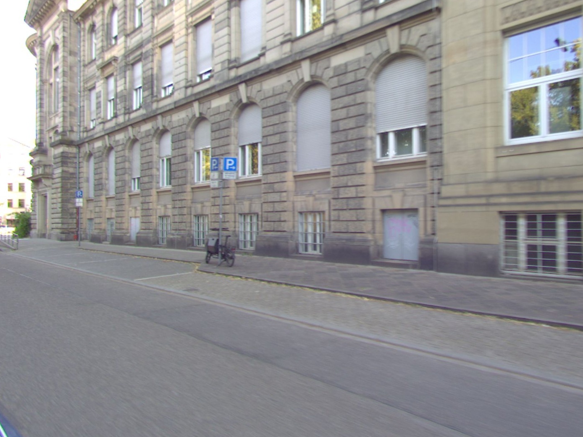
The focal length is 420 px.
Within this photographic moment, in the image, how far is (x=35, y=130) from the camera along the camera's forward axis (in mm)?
41073

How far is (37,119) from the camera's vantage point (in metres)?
35.6

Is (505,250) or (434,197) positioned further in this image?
(434,197)

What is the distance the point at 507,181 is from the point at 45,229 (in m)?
34.1

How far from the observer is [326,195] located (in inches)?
536

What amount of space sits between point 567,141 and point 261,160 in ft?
35.7

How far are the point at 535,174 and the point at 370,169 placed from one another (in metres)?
4.59

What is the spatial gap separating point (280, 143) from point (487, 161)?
759 cm

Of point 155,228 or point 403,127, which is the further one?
point 155,228

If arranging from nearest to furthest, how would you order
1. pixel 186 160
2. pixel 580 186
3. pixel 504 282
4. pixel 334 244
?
1. pixel 580 186
2. pixel 504 282
3. pixel 334 244
4. pixel 186 160

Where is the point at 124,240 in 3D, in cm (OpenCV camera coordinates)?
(-940, 123, 2486)

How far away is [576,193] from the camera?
316 inches

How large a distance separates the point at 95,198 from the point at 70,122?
6428mm

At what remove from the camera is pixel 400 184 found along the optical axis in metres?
11.6

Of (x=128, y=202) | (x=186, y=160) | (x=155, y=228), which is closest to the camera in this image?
(x=186, y=160)

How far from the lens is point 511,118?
931cm

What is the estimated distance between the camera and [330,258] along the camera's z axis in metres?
13.0

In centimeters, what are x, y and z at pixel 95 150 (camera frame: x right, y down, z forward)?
(-1263, -429, 2843)

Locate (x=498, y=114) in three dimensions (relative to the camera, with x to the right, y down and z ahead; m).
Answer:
(4.87, -2.38, 9.40)

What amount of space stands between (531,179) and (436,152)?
2459mm

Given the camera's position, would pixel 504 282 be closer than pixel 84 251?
Yes

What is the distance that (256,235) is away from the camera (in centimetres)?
1636

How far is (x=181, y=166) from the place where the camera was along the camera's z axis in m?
20.2
